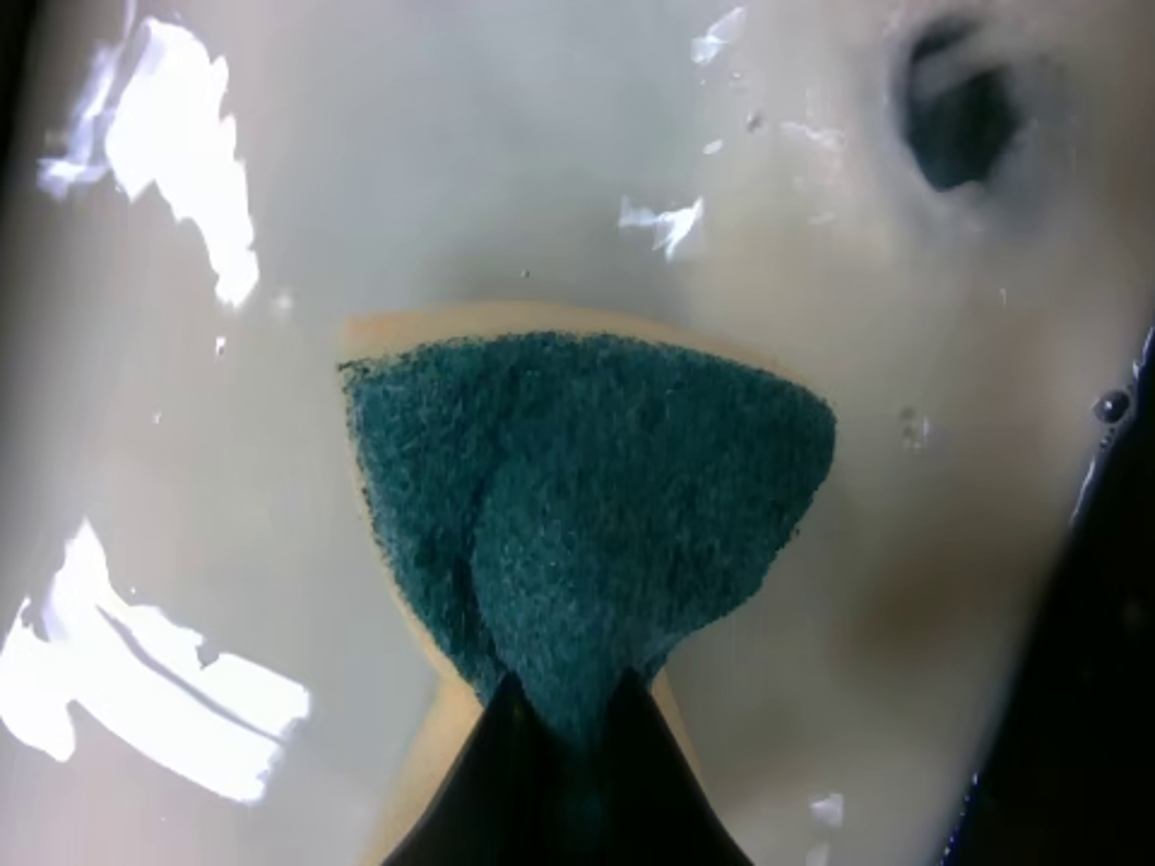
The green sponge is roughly 48 mm across.
